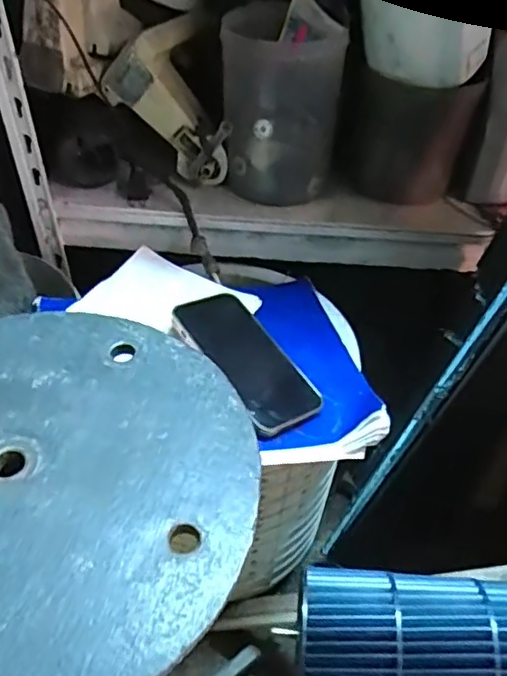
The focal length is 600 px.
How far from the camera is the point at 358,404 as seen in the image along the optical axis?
0.569 m

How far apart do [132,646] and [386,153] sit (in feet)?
2.046

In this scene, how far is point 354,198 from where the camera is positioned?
0.739 m

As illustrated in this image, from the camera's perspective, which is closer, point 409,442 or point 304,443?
point 304,443

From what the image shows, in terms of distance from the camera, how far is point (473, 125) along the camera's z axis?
2.169ft

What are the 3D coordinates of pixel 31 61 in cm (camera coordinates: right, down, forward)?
(-24.1, -30.0, 66.4)

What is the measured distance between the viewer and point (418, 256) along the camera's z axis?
0.695 m

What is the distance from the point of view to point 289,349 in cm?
59.5

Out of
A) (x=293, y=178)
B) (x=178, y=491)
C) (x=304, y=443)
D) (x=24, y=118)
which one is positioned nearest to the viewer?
(x=178, y=491)

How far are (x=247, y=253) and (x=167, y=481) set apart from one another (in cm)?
46.0

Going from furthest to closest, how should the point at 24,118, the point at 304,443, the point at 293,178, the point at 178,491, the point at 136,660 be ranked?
1. the point at 293,178
2. the point at 24,118
3. the point at 304,443
4. the point at 178,491
5. the point at 136,660

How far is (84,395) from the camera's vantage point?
297mm

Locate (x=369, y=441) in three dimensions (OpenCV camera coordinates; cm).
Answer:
(10.3, 9.2, 53.5)

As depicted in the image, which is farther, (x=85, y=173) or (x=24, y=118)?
(x=85, y=173)

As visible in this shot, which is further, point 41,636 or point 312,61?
point 312,61

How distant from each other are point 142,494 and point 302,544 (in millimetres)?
545

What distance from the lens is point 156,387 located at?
0.305 meters

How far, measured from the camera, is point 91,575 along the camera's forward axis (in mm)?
232

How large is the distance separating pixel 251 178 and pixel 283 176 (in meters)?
0.037

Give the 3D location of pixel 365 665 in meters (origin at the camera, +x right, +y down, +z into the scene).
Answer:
(0.067, 0.197, 0.356)

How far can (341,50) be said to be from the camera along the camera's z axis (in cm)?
62.0

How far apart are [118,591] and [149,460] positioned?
62 millimetres

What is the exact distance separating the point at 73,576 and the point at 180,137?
22.56 inches
